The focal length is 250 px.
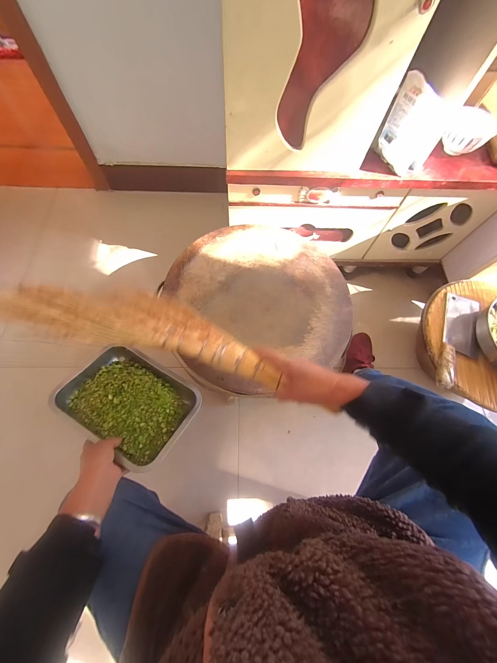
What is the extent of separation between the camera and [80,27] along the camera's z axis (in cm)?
71.5

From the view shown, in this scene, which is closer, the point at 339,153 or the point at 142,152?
the point at 339,153

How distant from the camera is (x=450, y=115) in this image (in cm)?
51.0

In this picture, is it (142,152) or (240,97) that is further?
(142,152)

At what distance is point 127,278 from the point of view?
102.0 centimetres

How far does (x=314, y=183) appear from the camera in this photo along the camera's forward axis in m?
0.616

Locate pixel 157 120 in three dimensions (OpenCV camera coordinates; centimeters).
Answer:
(-34.3, -79.1, 93.9)

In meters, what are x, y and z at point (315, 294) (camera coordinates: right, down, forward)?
(0.174, -0.097, 0.654)

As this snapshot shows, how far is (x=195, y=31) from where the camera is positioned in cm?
77.9

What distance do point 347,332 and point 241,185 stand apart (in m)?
0.448

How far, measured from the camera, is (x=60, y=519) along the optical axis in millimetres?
310

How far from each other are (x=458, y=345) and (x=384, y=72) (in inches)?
27.60

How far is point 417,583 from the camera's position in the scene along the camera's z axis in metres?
0.160

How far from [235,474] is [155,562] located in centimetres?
40.8

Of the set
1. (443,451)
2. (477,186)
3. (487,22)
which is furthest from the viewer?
(477,186)

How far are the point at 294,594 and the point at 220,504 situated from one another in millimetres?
601

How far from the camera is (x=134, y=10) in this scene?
0.725m

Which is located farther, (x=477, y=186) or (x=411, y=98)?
(x=477, y=186)

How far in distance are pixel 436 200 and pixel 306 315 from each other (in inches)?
19.61

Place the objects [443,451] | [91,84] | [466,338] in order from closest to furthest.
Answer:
[443,451], [466,338], [91,84]

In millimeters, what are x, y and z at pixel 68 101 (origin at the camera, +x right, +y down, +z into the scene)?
(-591, -755, 824)

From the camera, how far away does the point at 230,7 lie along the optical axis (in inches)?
14.28

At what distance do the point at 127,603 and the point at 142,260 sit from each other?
39.44 inches
